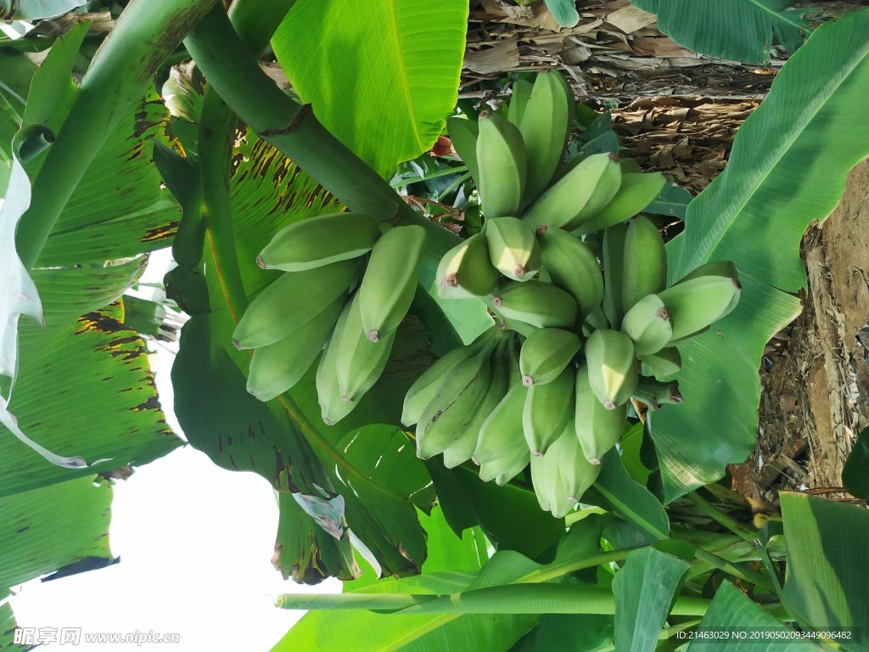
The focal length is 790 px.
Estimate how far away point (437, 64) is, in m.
1.066
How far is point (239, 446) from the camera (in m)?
0.866
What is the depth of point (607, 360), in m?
0.658
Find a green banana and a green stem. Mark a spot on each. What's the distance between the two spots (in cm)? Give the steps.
Green banana: pixel (545, 131), depth ≈ 77.5 cm
Green stem: pixel (299, 130), depth ≈ 68.6 cm
Offset across the image ≈ 22.8 cm
Depth offset = 77.5 - 68.6 = 8.9 cm
Total distance = sqrt(offset across the image^2 + depth offset^2) = sqrt(22.8^2 + 8.9^2) = 24.5 cm
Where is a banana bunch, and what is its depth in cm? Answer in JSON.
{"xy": [558, 305], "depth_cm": 69.8}
